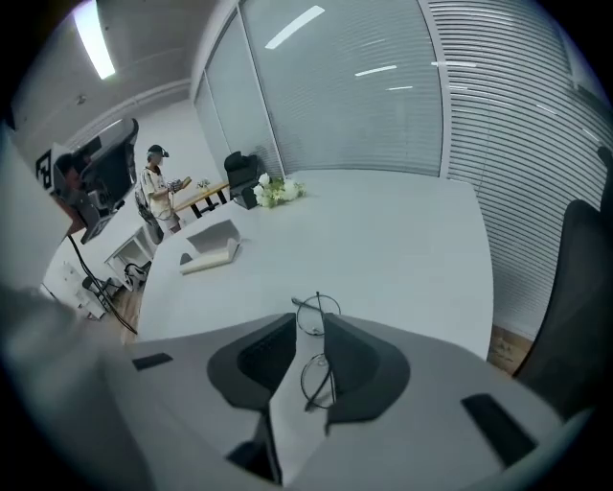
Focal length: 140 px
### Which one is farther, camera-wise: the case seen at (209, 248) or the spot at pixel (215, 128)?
I think the spot at pixel (215, 128).

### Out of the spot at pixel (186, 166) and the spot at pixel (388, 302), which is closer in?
The spot at pixel (388, 302), it seems.

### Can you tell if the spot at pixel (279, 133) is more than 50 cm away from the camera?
Yes.

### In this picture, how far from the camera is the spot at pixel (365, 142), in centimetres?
Approximately 61.3 cm.

